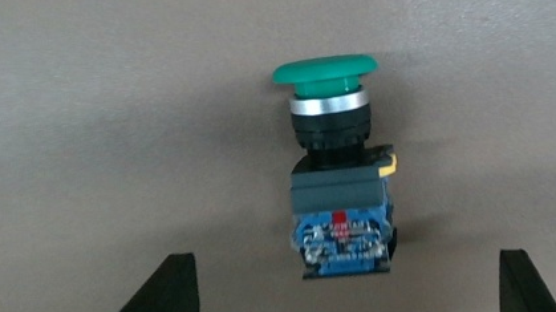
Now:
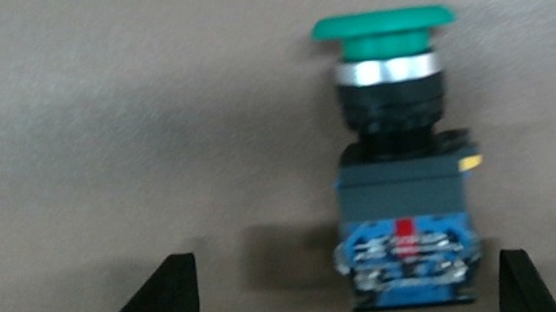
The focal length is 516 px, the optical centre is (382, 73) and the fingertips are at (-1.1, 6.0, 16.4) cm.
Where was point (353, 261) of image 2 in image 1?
[303, 242]
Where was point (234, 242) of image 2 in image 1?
[217, 229]
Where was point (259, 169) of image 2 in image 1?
[237, 174]
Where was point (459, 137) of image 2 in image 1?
[383, 151]
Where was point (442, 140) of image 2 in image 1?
[369, 153]
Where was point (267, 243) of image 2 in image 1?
[241, 229]
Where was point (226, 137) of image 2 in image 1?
[212, 150]
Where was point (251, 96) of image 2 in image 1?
[232, 119]
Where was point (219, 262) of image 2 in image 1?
[206, 244]
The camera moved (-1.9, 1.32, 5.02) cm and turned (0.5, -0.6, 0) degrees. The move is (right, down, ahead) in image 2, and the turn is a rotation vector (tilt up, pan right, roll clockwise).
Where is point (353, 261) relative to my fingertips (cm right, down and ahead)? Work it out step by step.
In image 1: (303, 242)
Lens distortion: small
Corrected for the turn = (303, 242) rotated by (-0.5, 0.6, 0) degrees = (308, 247)
Shift in x = 308 - 353 = -45 px
Pixels from centre = 308 - 382 = -74 px
Depth = (focal length * move right - pixels from centre * move ahead) / shift = (516 * (-1.9) - (-74) * 5.02) / (-45) = (-980.4 - (-371.48)) / (-45) = -608.92 / (-45) = 13.5 cm
Right of the camera = (x - centre x) * depth / focal length = (353 - 382) * 13.5 / 516 = -0.8 cm
Down from the camera = (y - centre y) * depth / focal length = (261 - 73) * 13.5 / 516 = 4.9 cm
From the fingertips = (right, down, depth) - fingertips = (-0.8, 4.9, 13.5) - (-1.1, 6.0, 16.4) = (0.3, -1.1, -2.9) cm
Between the fingers? maybe
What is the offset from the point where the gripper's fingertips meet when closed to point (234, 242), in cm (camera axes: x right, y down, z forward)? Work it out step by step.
In image 1: (217, 229)
Lens distortion: small
Corrected for the turn = (217, 229) rotated by (-0.5, 0.6, 0) degrees = (223, 233)
Shift in x = 223 - 234 = -11 px
Pixels from centre = 223 - 382 = -159 px
Depth = (focal length * move right - pixels from centre * move ahead) / shift = (516 * (-1.9) - (-159) * 5.02) / (-11) = (-980.4 - (-798.18)) / (-11) = -182.22 / (-11) = 16.6 cm
Right of the camera = (x - centre x) * depth / focal length = (234 - 382) * 16.6 / 516 = -4.8 cm
Down from the camera = (y - centre y) * depth / focal length = (242 - 73) * 16.6 / 516 = 5.4 cm
From the fingertips = (right, down, depth) - fingertips = (-4.8, 5.4, 16.6) - (-1.1, 6.0, 16.4) = (-3.7, -0.6, 0.2) cm
Between the fingers? maybe
